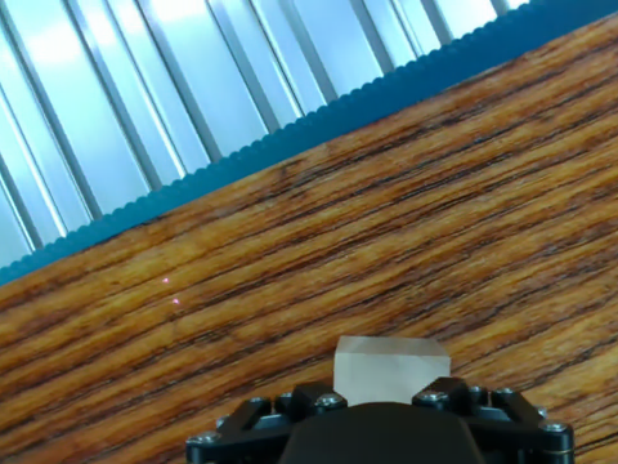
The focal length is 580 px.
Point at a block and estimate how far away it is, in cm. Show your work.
Position in the image: (388, 366)
Edge pixels: (334, 371), (448, 371)
Size in pixels = 448 - 334 = 114 px
Physical size ~ 5.4 cm
Distance = focal length * physical size / size in pixels = 580 * 5.4 / 114 = 27.5 cm
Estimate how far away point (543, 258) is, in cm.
35.3
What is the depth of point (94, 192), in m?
0.347
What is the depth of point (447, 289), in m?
0.351
